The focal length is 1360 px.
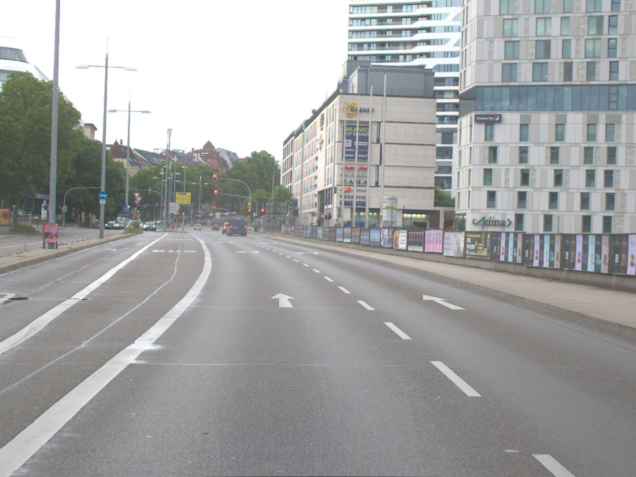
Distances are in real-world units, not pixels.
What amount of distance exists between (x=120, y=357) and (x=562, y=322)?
32.5ft

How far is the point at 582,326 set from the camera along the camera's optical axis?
2220cm

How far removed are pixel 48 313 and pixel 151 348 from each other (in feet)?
21.6

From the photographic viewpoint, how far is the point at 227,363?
15482mm

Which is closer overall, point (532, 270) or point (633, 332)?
point (633, 332)

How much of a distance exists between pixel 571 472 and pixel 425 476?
95 centimetres

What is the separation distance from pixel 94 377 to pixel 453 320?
10226 millimetres

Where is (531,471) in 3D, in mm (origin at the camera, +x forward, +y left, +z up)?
(8812, -1376, -1496)

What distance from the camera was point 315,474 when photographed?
8.59 meters

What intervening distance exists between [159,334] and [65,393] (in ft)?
22.2

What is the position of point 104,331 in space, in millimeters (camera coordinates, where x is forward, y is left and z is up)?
(19761, 3102, -1341)

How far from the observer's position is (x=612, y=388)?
44.7 feet

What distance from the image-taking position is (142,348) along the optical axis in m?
17.2

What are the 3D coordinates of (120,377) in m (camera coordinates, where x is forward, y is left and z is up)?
(13.79, 2.00, -1.39)

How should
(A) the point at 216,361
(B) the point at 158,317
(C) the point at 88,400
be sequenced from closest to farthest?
(C) the point at 88,400 → (A) the point at 216,361 → (B) the point at 158,317

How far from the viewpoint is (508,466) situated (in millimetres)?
8985

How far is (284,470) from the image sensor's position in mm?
8709

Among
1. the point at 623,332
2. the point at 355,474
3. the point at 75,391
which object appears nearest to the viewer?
the point at 355,474

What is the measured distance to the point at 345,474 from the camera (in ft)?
28.3

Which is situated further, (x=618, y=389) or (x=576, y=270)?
(x=576, y=270)

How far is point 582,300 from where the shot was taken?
27553mm

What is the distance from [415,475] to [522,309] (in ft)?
60.9

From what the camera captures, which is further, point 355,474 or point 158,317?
point 158,317
